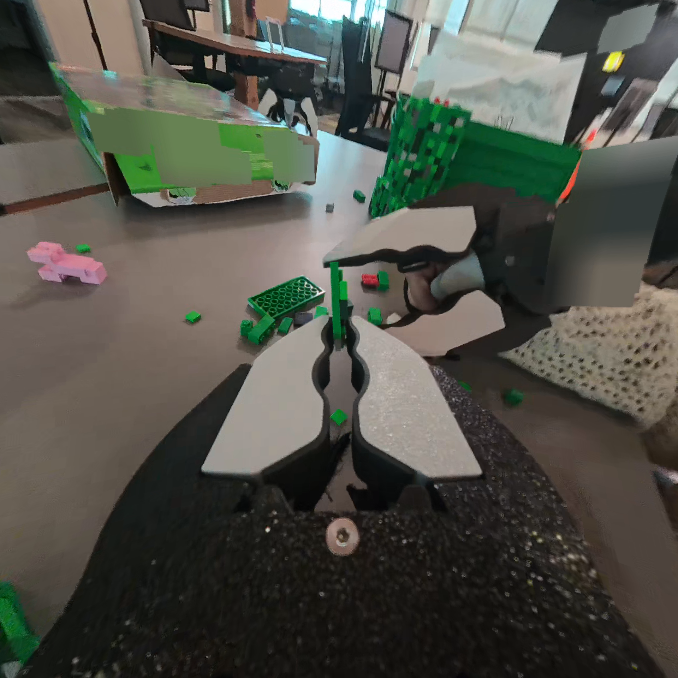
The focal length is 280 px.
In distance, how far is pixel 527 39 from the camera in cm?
466.4

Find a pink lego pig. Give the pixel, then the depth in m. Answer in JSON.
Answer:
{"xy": [65, 264], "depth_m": 0.219}

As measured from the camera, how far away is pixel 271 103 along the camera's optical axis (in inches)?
24.18

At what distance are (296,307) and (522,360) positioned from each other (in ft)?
0.672

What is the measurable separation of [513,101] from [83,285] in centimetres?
65.2

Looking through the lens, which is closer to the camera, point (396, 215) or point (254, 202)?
point (396, 215)

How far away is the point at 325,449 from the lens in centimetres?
7.4

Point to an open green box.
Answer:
[184,154]

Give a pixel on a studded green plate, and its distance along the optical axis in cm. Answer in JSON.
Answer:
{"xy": [286, 296], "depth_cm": 25.5}

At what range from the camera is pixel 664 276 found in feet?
4.809

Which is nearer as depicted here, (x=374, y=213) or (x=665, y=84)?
(x=374, y=213)

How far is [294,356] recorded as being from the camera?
0.099 m

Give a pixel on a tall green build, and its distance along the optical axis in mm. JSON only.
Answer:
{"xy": [418, 154], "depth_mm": 338}

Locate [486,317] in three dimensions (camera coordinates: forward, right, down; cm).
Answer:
(16.2, 8.4, -1.2)

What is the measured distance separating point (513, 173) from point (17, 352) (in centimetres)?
60.8

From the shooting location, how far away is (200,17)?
11.480ft

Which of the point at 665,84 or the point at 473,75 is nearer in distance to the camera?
the point at 473,75

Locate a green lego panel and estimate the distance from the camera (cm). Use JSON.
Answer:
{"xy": [336, 293], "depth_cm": 11.8}

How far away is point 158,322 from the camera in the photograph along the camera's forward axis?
21.7 centimetres

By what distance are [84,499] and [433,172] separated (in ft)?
1.419

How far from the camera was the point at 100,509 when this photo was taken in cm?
13.4

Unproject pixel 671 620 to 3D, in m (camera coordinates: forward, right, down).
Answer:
(0.144, 0.168, 0.143)
